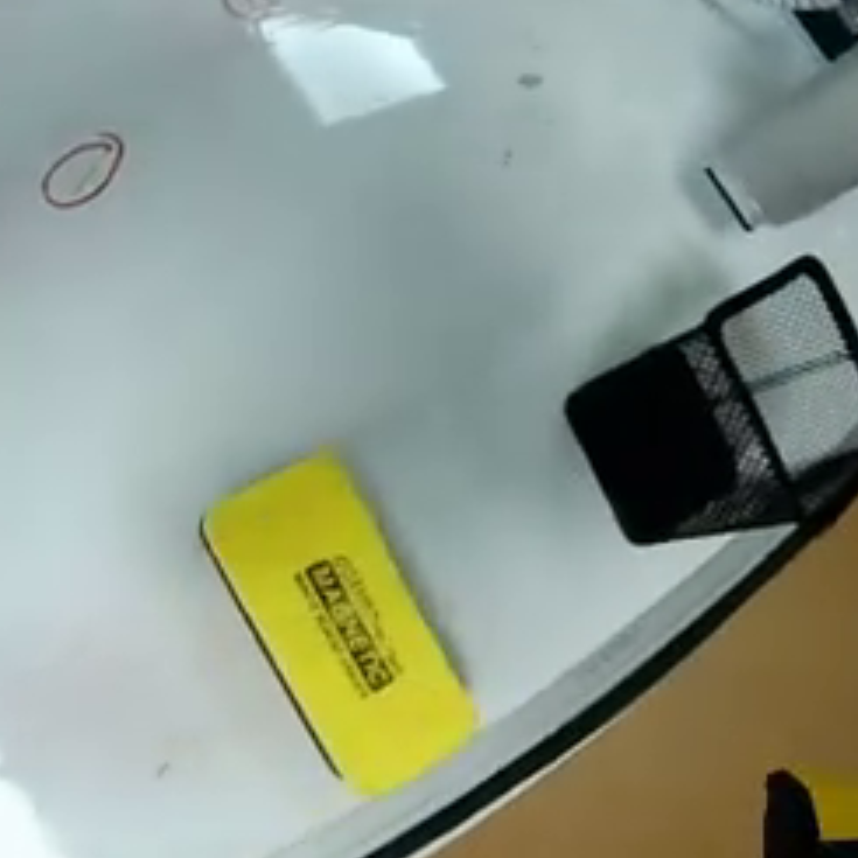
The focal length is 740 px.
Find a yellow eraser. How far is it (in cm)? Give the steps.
Location: (299, 548)
Endpoints: (263, 481), (418, 772)
Apparent size = √((418 − 263)² + (772 − 481)²) = 330 px
Real size ≈ 10.7 cm
Depth = focal length × real size ÷ apparent size = 740 × 10.7 ÷ 330 = 24.0 cm
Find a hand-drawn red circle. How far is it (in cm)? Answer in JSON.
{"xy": [89, 166], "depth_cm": 26.3}
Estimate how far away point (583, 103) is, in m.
0.334
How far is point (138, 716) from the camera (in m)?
0.233
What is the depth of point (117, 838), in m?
0.222
